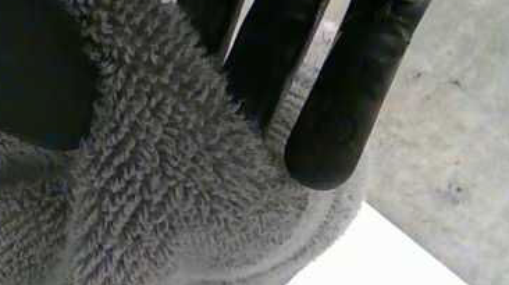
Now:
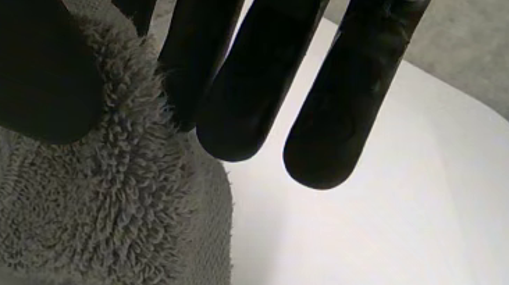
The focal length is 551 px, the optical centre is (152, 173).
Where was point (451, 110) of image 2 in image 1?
out of view
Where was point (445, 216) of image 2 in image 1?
out of view
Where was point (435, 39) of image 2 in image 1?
out of view
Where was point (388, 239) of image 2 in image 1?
out of view
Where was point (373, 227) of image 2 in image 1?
out of view
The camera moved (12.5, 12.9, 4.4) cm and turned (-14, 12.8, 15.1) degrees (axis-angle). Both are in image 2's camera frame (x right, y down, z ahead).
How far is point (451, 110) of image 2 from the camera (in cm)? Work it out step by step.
In image 1: out of view, so can't triangulate
Depth by eye ≈ 54.3 cm
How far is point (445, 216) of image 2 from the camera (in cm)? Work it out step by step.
In image 1: out of view, so can't triangulate
Depth by eye ≈ 33.6 cm
